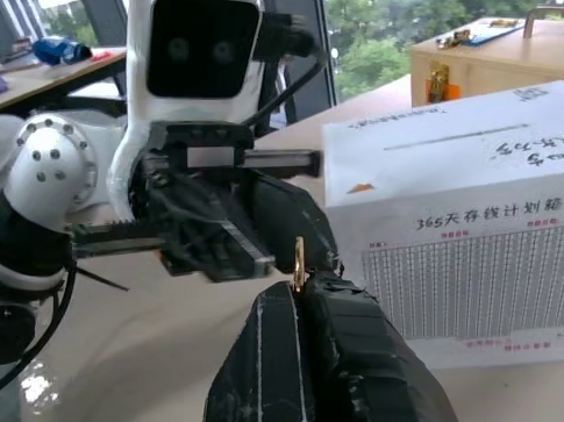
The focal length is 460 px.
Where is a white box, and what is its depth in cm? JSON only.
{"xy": [479, 209], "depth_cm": 23.1}
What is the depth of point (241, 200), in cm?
17.5
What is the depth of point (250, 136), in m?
0.18
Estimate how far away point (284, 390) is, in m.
0.06
